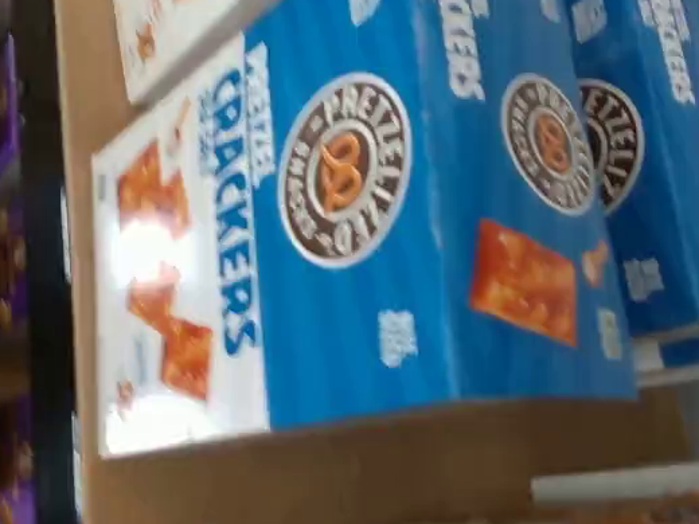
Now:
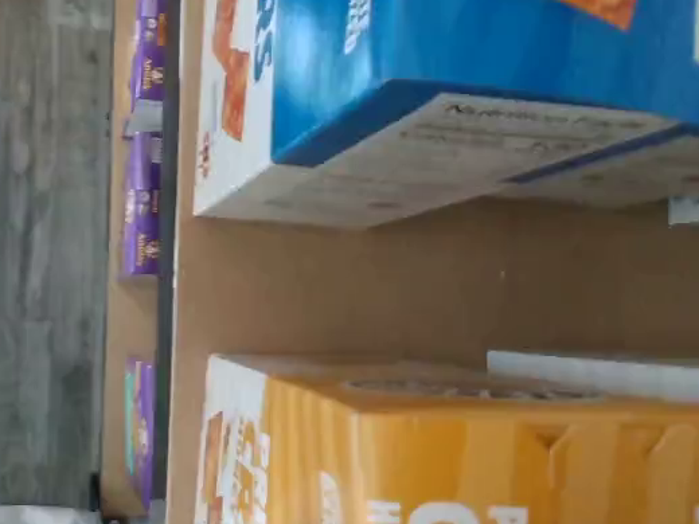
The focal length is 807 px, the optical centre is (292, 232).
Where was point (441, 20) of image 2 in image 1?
[481, 355]
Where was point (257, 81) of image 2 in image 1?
[232, 355]
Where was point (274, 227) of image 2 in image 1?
[175, 458]
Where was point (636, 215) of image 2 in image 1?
hidden
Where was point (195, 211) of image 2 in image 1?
[104, 453]
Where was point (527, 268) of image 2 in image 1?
[375, 458]
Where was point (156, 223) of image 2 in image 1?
out of view
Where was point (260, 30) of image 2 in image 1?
[229, 314]
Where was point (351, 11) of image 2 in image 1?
[385, 334]
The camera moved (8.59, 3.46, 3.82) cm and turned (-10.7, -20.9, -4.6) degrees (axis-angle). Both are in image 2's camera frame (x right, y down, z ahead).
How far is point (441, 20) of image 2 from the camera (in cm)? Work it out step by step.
In image 1: (481, 355)
Lens distortion: small
Corrected for the turn = (481, 355) rotated by (10.7, 20.9, 4.6) degrees = (826, 240)
Shift in x = 826 - 441 = 385 px
Pixels from centre = 826 - 292 = 534 px
Depth = (focal length · move right - pixels from centre · move ahead) / shift = (807 · 8.59 - 534 · 3.82) / 385 = (6932.13 - 2039.88) / 385 = 4892.25 / 385 = 12.7 cm
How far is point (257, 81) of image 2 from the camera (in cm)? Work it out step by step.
In image 1: (232, 355)
Lens distortion: small
Corrected for the turn = (232, 355) rotated by (10.7, 20.9, 4.6) degrees = (529, 211)
Shift in x = 529 - 257 = 272 px
Pixels from centre = 529 - 292 = 237 px
Depth = (focal length · move right - pixels from centre · move ahead) / shift = (807 · 8.59 - 237 · 3.82) / 272 = (6932.13 - 905.34) / 272 = 6026.79 / 272 = 22.2 cm
